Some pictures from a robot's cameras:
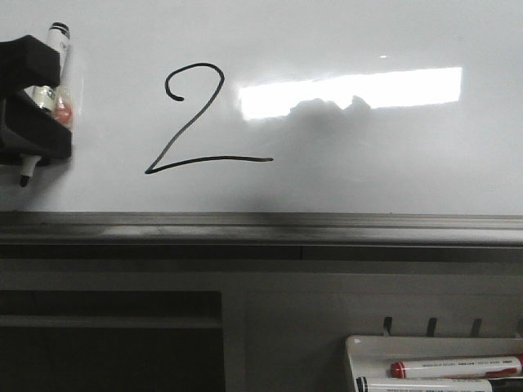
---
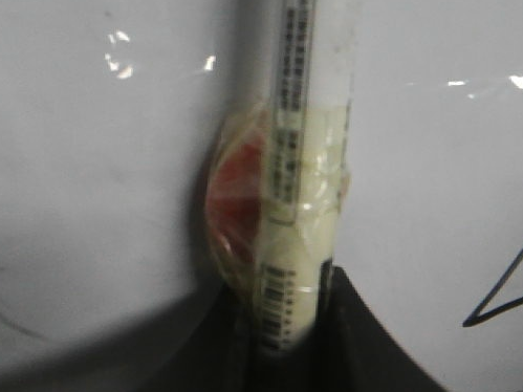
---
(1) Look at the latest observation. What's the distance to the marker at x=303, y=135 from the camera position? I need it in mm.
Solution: I'd estimate 77 mm.
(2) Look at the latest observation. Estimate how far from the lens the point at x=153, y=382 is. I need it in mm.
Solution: I'd estimate 73 mm.
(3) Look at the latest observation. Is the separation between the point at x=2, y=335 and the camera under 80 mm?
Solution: no
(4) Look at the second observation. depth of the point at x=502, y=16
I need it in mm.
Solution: Maybe 104 mm.
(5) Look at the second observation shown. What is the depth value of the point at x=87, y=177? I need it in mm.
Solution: 96 mm or so.
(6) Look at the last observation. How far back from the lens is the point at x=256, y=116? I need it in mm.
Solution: 91 mm, roughly.
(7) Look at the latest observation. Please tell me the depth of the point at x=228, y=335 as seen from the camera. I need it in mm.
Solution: Around 85 mm.
